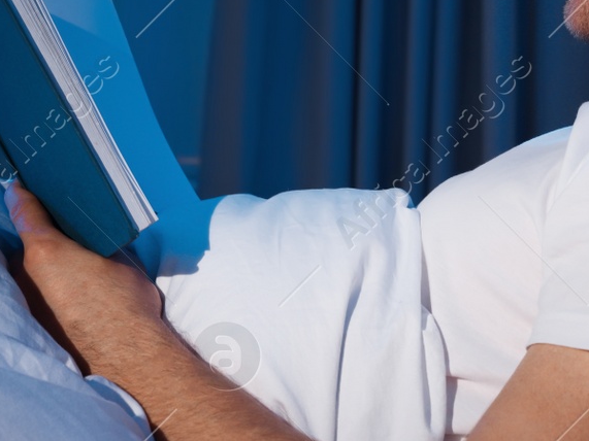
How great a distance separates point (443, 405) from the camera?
2.55 ft

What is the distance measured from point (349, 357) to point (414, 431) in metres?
0.07

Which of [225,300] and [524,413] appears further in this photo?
[225,300]

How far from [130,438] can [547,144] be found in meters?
0.41

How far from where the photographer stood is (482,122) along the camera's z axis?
83.9 inches

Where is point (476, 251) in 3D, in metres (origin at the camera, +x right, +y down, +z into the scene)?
(0.13, 0.02, 0.83)

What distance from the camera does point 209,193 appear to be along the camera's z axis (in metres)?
2.12

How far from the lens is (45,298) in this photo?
878 millimetres

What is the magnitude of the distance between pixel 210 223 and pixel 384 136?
1231 mm

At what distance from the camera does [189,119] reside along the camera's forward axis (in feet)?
7.10

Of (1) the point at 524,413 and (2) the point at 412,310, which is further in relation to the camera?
(2) the point at 412,310

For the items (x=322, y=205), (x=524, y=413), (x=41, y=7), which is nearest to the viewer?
(x=524, y=413)

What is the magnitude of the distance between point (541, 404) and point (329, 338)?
0.19 meters

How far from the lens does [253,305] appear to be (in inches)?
33.6

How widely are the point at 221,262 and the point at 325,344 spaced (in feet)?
0.44

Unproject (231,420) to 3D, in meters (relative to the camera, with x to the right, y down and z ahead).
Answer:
(-0.04, 0.13, 0.76)

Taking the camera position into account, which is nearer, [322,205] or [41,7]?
[41,7]

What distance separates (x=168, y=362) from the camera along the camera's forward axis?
807mm

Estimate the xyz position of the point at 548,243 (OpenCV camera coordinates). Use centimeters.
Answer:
(16, 2, 72)

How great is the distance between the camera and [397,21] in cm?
215

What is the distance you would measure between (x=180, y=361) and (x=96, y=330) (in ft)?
0.23

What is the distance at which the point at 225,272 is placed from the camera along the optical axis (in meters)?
0.89

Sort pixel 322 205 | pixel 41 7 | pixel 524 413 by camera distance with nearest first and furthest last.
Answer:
pixel 524 413 → pixel 41 7 → pixel 322 205
